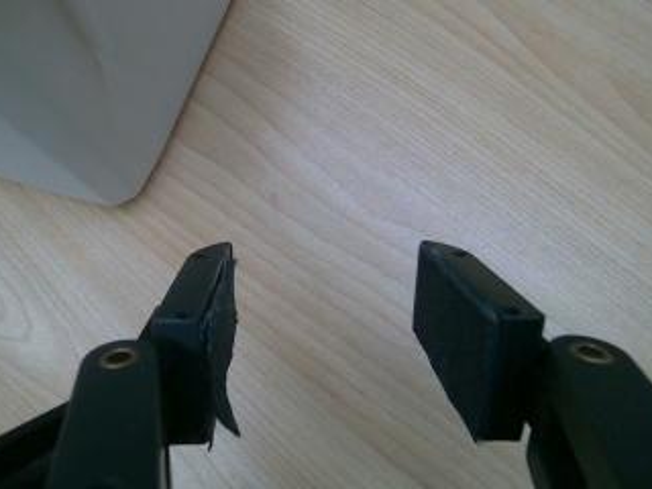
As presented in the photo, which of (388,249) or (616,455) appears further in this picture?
(388,249)

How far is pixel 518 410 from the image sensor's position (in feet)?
0.253

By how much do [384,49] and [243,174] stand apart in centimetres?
8.7

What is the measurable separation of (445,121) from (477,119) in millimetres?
14

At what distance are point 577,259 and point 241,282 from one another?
0.129 meters

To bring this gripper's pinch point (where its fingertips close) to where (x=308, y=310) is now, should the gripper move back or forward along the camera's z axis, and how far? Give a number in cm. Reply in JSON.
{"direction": "forward", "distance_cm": 5.5}

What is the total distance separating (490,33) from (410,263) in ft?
0.379

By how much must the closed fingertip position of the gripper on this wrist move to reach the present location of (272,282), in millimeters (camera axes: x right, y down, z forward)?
(-20, 8, 58)

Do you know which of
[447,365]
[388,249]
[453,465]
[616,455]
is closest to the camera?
[616,455]

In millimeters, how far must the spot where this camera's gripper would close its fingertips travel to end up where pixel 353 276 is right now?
61

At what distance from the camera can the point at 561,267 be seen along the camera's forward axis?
177mm

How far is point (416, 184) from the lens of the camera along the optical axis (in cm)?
18.4

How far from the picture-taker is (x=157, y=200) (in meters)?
0.178

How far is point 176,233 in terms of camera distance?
0.175 metres

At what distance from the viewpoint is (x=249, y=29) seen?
20.4 centimetres

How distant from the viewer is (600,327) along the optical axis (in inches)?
6.72

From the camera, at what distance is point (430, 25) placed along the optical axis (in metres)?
0.207

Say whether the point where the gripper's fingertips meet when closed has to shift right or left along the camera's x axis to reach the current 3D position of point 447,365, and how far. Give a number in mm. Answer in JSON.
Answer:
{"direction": "right", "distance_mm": 25}

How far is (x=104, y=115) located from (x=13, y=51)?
0.039m

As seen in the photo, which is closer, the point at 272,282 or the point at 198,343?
the point at 198,343

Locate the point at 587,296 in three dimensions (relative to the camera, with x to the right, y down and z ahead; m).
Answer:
(0.097, 0.019, 0.174)

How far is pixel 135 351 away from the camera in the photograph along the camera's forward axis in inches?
2.66

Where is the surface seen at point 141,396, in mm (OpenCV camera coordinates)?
(-25, 21, 58)

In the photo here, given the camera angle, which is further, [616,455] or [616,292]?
[616,292]

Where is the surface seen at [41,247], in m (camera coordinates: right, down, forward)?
(-0.116, 0.001, 0.170)

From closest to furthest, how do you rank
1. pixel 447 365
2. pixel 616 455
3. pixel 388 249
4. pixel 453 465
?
pixel 616 455
pixel 447 365
pixel 453 465
pixel 388 249

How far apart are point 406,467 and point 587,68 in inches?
7.20
